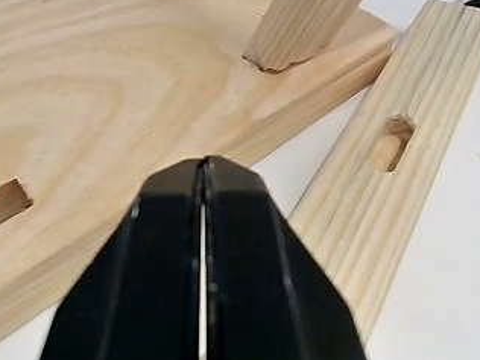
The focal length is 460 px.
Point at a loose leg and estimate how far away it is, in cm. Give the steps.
Pixel: (386, 176)
Endpoints: (338, 140), (435, 180)
Span in pixels = sqrt((435 - 338)^2 + (180 - 140)^2) = 105 px
Real span: about 3.7 cm
Depth = focal length * real span / span in pixels = 460 * 3.7 / 105 = 16.2 cm
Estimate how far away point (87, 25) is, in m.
0.199
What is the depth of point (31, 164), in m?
0.154
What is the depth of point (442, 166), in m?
0.190
